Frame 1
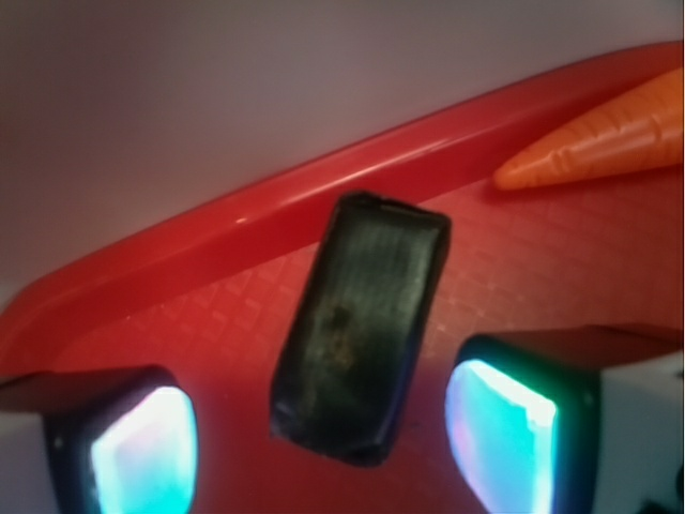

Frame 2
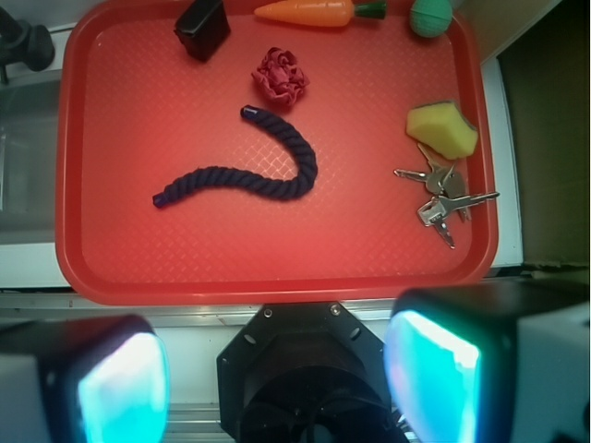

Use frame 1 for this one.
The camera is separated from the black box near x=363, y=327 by 6.2 cm.
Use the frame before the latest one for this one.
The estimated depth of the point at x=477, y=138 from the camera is 9.9 cm.
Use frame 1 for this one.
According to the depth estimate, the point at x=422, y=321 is 6.1 cm from the camera.
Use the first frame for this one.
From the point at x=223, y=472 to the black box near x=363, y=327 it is 6.9 cm.
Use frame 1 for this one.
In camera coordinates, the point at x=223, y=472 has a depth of 9.7 cm.
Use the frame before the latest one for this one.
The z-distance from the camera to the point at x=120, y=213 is 9.8 cm.
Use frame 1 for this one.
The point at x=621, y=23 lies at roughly 9.0 cm from the camera.
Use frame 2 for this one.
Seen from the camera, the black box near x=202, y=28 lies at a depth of 25.5 cm.
